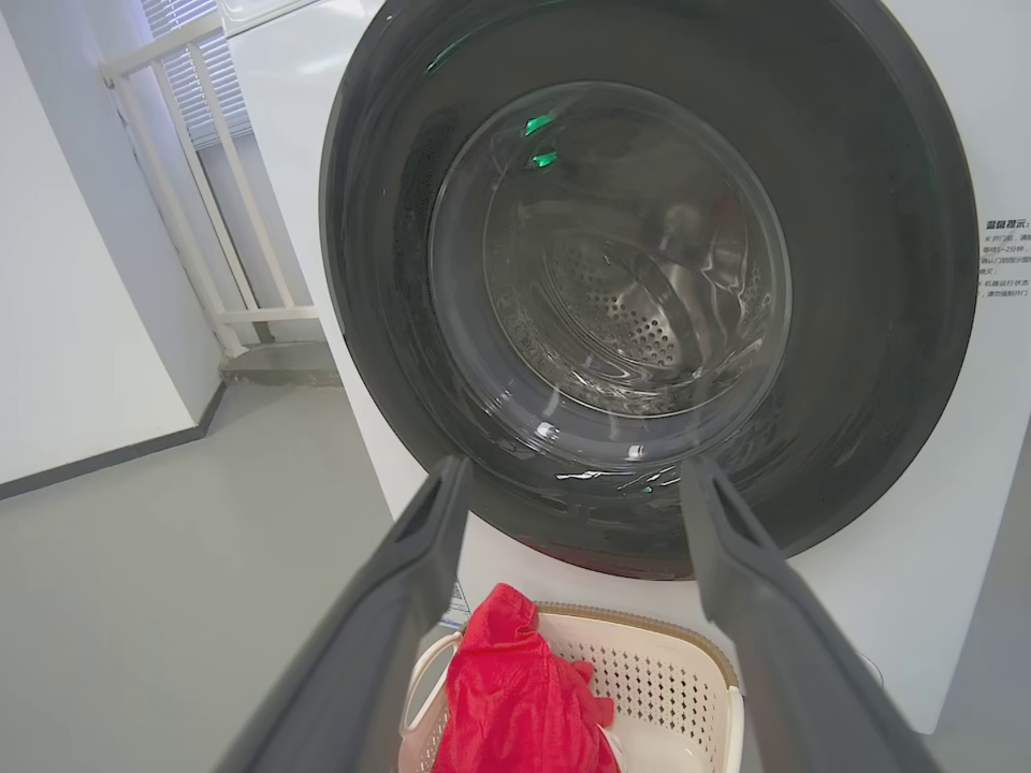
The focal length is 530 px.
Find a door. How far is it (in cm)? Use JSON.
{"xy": [903, 321], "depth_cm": 28.8}
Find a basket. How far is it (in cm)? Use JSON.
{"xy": [667, 666], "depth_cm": 50.5}
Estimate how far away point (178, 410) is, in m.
1.460
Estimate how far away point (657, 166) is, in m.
0.356
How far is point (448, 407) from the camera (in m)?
0.485
